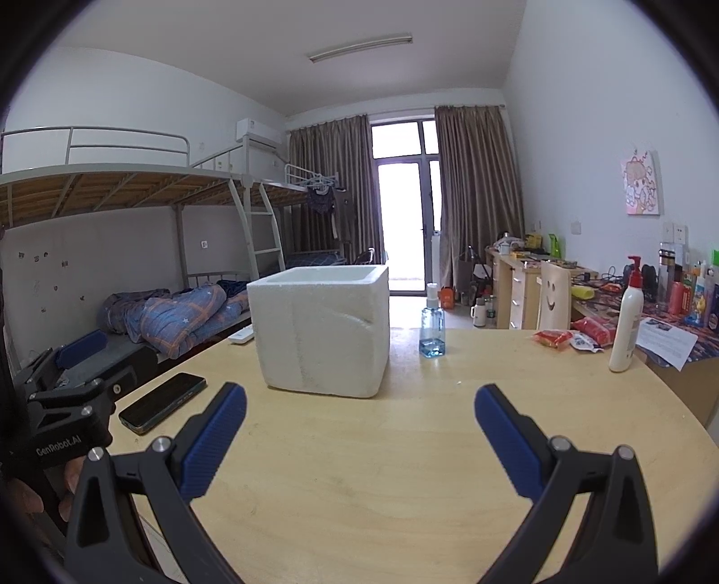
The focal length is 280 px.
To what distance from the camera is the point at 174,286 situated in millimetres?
2219

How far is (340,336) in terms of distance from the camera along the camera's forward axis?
34.0 cm

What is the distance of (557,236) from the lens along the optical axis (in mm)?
1924

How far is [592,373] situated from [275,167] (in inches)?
167.02

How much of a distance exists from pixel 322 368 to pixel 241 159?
3426 mm

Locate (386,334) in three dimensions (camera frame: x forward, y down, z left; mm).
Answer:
(446, 47, -44)

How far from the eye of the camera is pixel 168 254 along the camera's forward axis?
213.0 cm

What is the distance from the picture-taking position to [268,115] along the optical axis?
3243 millimetres

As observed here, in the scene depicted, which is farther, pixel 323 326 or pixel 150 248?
pixel 150 248

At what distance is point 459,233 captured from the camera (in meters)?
3.324

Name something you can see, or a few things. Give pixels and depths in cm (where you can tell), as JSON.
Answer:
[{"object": "white pump bottle", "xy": [626, 321]}, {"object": "black phone", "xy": [161, 402], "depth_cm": 32.1}, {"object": "small blue-liquid bottle", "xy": [432, 328], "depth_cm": 46.2}]

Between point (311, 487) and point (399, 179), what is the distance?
396.5 centimetres

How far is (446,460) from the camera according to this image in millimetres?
237

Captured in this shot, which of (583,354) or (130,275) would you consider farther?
(130,275)

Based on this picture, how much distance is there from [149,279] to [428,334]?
2.504 meters

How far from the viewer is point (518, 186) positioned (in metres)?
2.908

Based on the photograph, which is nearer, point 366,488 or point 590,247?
point 366,488

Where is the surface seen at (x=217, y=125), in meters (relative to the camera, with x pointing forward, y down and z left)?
(2.414, -2.125, 1.681)
